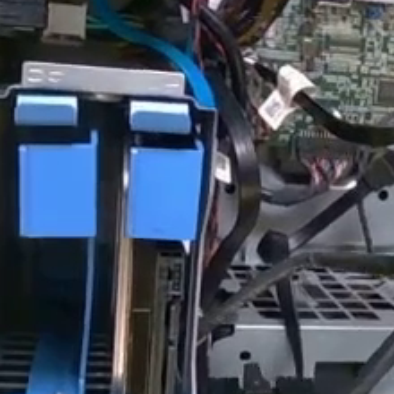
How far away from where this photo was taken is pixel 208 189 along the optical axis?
21.8cm

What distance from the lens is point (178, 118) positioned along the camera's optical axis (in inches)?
7.66

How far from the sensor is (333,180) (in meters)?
0.344

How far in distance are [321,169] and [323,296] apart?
2.55 inches

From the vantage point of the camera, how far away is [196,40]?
246 mm

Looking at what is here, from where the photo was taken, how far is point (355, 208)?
36.5 cm

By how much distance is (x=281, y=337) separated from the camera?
0.908 feet

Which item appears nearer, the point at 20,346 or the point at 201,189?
the point at 201,189

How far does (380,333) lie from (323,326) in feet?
0.080

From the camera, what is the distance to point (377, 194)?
36.9 cm

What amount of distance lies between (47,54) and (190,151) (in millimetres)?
78

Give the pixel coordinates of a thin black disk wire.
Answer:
(285, 309)

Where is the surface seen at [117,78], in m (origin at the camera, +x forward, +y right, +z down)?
(0.194, -0.022, -0.033)

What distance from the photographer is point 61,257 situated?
0.337 meters

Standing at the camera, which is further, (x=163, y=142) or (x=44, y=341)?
(x=44, y=341)

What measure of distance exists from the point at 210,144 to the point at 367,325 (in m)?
0.122

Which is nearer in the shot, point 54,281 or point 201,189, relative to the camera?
point 201,189

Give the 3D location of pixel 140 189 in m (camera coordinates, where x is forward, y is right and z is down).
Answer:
(0.201, -0.016, -0.002)
